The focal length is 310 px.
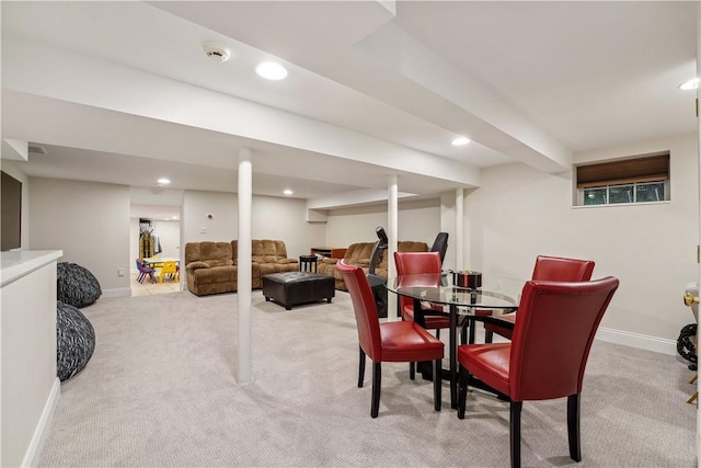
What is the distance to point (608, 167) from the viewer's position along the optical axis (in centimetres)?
361

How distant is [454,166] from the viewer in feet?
13.7

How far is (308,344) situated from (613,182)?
3.98m

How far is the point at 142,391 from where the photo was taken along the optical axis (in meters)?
2.29

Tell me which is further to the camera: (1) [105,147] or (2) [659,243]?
(2) [659,243]

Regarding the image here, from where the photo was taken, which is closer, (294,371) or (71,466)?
(71,466)

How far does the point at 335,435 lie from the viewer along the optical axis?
1793 millimetres

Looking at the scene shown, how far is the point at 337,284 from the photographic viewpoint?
257 inches

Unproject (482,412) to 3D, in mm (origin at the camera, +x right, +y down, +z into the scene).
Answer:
(884, 1196, 2043)

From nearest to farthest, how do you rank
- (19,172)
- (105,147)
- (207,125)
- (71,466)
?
(71,466), (207,125), (105,147), (19,172)

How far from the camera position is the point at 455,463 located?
159cm

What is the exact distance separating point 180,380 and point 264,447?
118 cm

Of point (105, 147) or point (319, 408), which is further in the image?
point (105, 147)

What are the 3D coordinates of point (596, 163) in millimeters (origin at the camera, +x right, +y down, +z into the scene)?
(2926, -834, 3631)

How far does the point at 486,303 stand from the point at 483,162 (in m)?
2.79

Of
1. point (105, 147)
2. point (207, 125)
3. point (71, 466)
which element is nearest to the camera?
point (71, 466)

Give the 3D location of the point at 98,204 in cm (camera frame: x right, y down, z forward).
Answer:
(-453, -53, 547)

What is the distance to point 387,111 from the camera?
8.16 feet

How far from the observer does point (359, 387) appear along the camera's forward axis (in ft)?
7.70

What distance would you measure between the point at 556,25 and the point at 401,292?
1770mm

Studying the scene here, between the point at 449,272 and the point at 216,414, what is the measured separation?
8.39 feet

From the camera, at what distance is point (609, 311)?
344 centimetres

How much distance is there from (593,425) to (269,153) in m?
3.07
